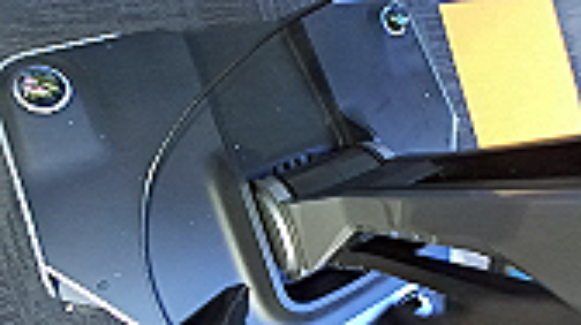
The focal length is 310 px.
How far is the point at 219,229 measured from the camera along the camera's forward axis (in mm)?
390

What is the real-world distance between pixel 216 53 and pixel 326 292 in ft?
1.268

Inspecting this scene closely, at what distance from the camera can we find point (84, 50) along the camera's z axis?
1.254 feet

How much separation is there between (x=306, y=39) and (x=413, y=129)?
0.237 m

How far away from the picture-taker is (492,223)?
0.153 m

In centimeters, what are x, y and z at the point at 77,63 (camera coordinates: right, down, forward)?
(-25.4, -13.1, 37.6)

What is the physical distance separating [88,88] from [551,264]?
0.452 meters

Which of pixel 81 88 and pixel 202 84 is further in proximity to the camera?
pixel 202 84

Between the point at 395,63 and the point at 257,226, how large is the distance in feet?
1.273

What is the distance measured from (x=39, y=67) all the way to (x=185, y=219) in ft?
0.784

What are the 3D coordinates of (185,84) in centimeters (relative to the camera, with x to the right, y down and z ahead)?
(-13.6, -11.6, 41.6)

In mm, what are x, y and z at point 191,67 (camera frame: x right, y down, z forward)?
(-129, -142, 425)

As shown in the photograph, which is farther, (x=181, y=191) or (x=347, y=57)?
(x=347, y=57)

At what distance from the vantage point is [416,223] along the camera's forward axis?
195 mm

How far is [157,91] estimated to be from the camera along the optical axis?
402mm

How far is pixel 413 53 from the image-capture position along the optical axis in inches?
22.36

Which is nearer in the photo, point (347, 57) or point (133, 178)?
point (133, 178)

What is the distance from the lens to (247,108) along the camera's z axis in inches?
18.62

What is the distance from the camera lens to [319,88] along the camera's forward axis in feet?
1.675

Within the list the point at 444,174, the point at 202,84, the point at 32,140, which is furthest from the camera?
the point at 202,84

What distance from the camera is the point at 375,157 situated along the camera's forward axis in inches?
15.48

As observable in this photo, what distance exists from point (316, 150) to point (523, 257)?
36.3 cm

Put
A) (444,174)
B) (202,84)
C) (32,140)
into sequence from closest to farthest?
(444,174)
(32,140)
(202,84)
